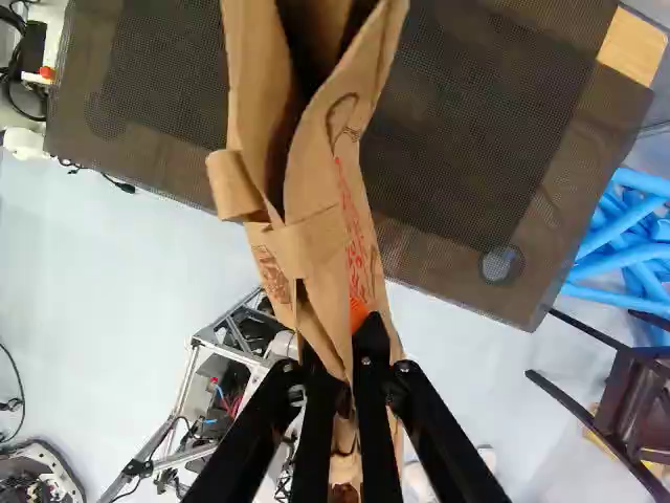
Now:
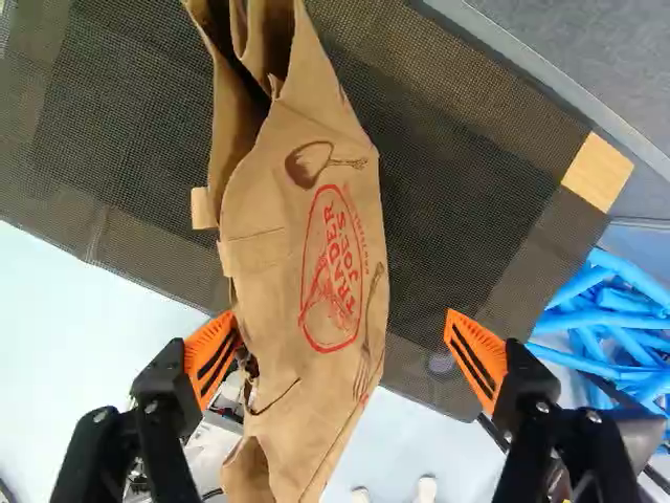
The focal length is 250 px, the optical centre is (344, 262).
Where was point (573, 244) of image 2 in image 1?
[620, 123]
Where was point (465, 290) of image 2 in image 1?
[513, 183]
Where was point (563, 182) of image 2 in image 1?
[599, 58]
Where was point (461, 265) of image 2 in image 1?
[506, 156]
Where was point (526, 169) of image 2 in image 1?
[560, 48]
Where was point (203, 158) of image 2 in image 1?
hidden
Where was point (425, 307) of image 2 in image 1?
[473, 206]
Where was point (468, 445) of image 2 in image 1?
[524, 412]
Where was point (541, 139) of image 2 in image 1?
[570, 19]
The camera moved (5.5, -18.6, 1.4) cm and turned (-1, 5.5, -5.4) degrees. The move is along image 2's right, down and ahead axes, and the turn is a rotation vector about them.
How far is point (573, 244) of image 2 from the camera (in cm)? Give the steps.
Same point in image 1: (620, 123)
Lens distortion: too large to triangulate
Depth ≈ 47.3 cm
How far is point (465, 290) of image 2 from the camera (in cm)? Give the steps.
Same point in image 1: (513, 183)
Lens distortion: small
With the camera's turn undone = (513, 183) rotated by (1, -5.5, 5.4) degrees = (487, 197)
Parallax in y = 197 − 290 = -93 px
Pixels from centre = 197 − 262 = -65 px
Depth = (focal length × move down − pixels from centre × move ahead) ÷ parallax = (250 × (-18.6) − (-65) × 1.4) ÷ (-93) = (-4650 − (-91)) ÷ (-93) = -4559 ÷ (-93) = 49.0 cm
